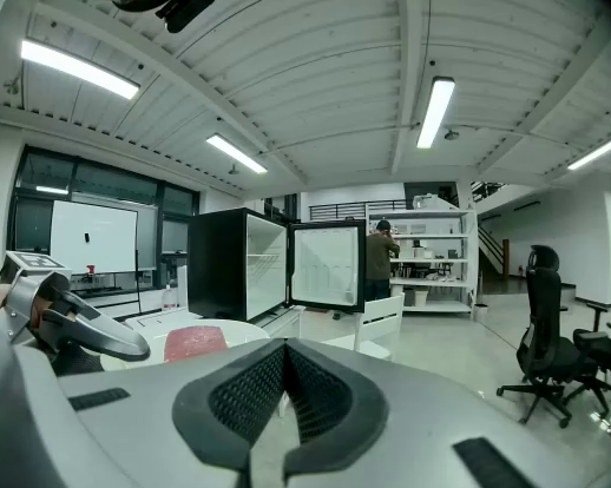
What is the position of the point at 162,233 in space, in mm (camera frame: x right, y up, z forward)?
(-3150, 258, 3222)

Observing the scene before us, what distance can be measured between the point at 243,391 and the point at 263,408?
25 millimetres

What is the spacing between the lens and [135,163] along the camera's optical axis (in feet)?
7.626

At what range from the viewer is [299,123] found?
7.676 feet

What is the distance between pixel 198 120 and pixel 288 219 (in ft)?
10.688

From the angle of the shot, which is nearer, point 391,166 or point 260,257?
point 260,257

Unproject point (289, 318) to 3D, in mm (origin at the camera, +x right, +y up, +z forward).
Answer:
(-77, -386, 867)

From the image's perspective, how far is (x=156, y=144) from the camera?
228.2 centimetres

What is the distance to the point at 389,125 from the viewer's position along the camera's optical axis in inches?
89.79

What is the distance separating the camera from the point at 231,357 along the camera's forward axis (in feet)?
0.252

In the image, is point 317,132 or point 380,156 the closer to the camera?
point 317,132

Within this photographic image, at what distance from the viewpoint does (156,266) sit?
307.8cm

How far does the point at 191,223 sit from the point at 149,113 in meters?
2.442

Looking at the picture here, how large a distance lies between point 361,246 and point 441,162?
11.957 feet

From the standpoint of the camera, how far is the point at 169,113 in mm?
1714

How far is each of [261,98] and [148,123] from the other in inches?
68.41

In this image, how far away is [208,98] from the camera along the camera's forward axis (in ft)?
4.901

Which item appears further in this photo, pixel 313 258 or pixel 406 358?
pixel 406 358

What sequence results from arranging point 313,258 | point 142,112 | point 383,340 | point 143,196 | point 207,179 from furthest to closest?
point 207,179 → point 143,196 → point 142,112 → point 383,340 → point 313,258

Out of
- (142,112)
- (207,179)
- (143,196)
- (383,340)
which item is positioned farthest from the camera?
(207,179)

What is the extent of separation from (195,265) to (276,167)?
339.2cm

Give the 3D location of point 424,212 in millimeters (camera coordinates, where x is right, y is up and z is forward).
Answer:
(2216, 593, 3050)

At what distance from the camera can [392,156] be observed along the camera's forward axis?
302.2 centimetres
